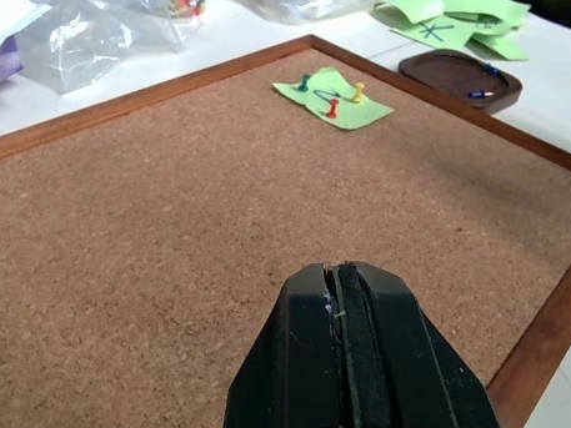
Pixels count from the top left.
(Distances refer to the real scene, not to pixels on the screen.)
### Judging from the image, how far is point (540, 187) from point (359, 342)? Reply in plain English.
The actual distance between point (540, 187) and point (359, 342) is close to 27.9 centimetres.

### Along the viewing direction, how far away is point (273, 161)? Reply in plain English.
The camera's distance to point (273, 161) comes out to 29.7 centimetres.

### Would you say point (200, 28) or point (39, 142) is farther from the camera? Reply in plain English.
In terms of distance to the camera, between point (200, 28) and point (39, 142) the larger belongs to point (200, 28).

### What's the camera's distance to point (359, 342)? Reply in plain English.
The estimated depth of point (359, 342) from the camera is 6.7 centimetres.

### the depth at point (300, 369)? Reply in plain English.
Point (300, 369) has a depth from the camera of 6.2 centimetres.

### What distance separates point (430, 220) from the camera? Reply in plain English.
Along the camera's viewing axis, point (430, 220) is 26.4 centimetres out.

